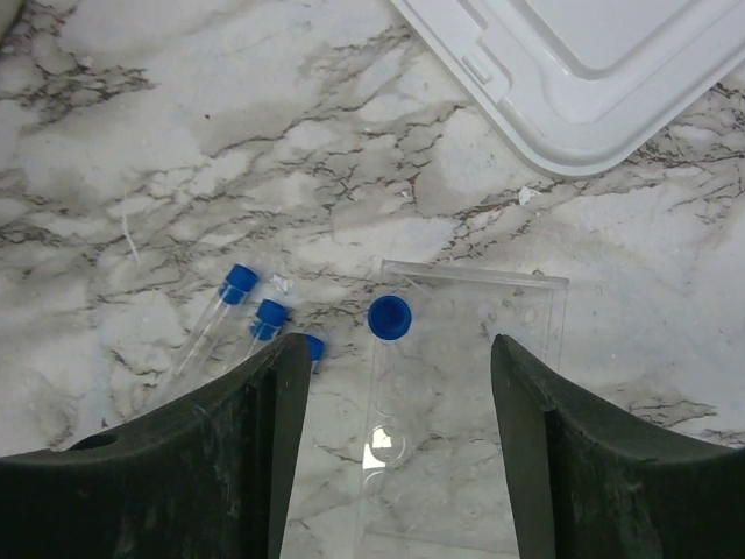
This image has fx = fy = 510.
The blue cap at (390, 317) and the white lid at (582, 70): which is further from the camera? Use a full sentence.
Of the pair the blue cap at (390, 317) and the white lid at (582, 70), the one farther out is the white lid.
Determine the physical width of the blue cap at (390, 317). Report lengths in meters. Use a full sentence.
The blue cap at (390, 317) measures 0.013 meters across.
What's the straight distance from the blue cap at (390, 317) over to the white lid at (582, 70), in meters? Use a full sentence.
The estimated distance from the white lid at (582, 70) to the blue cap at (390, 317) is 0.144 meters.
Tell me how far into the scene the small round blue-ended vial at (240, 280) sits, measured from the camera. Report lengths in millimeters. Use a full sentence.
The small round blue-ended vial at (240, 280) sits 232 millimeters from the camera.
